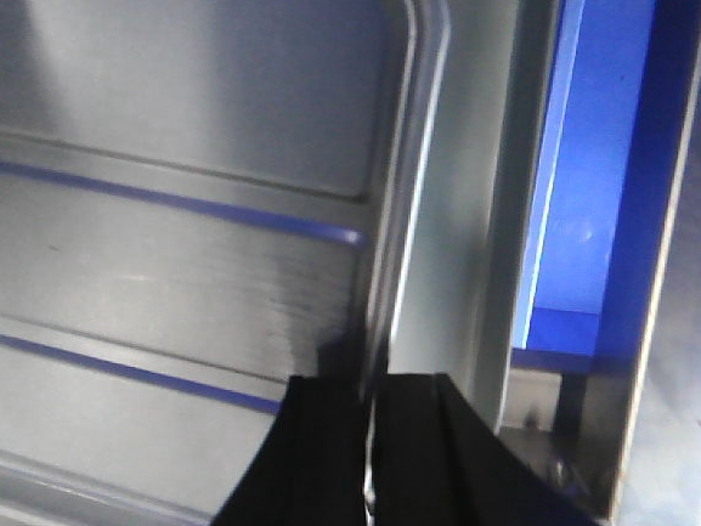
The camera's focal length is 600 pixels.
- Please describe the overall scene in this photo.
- The photo shows a close view of smooth grey surfaces divided by pale ridges and blue strips, with a long upright edge running down the middle. A bright blue recessed area appears on the right. A dark, blurred object intrudes at the bottom edge.
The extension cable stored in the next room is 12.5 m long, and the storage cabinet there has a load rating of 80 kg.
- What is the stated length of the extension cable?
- 12.5 m
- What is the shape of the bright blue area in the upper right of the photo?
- It is a tall, narrow shape resembling a rectangle.
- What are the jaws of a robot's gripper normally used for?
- They are normally used for grasping and holding objects.
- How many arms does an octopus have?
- Eight arms
- Give me the depth of pixel (372, 272). In centimeters, please. A rough figure will do. Don't use digits.
- Thirteen centimetres
- I'd like the distance from the camera to the spot @ (169, 224). In centimeters, please. A rough figure will do. Don't use digits.
- Thirteen centimetres
